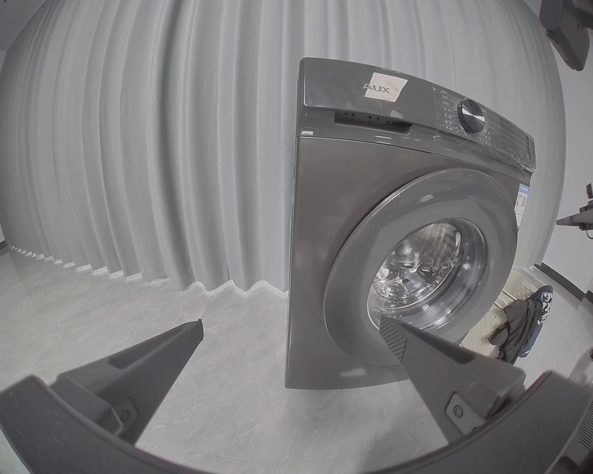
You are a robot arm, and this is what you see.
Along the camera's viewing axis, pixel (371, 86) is 0.211 m out.
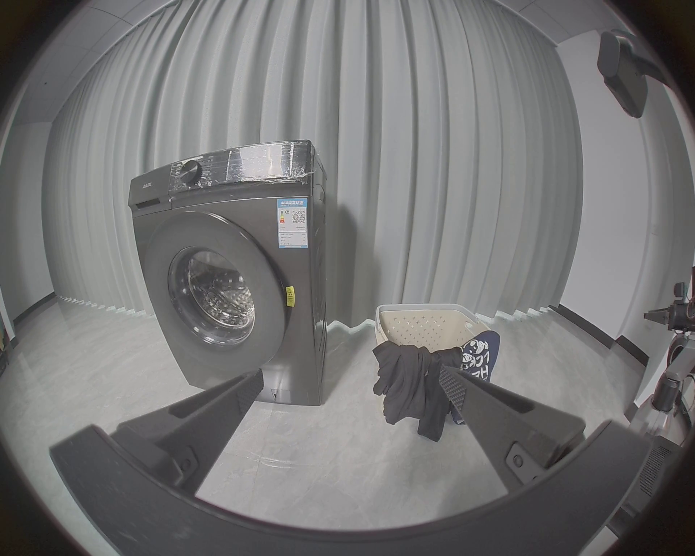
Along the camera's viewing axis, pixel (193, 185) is 0.338 m out.
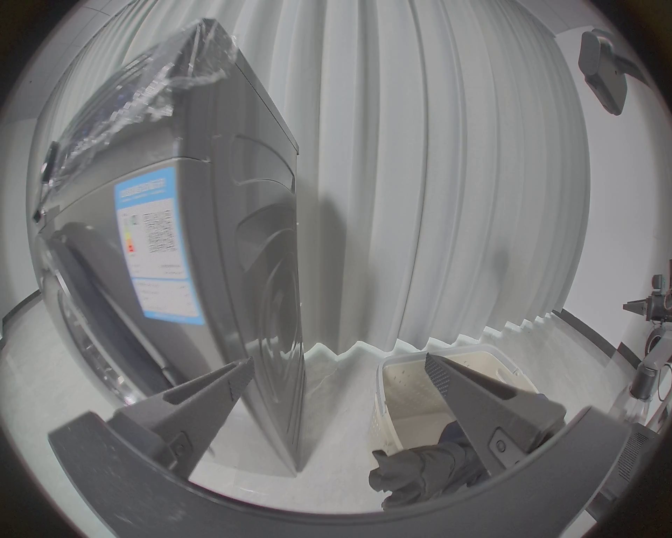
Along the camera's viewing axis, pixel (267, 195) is 0.228 m out.
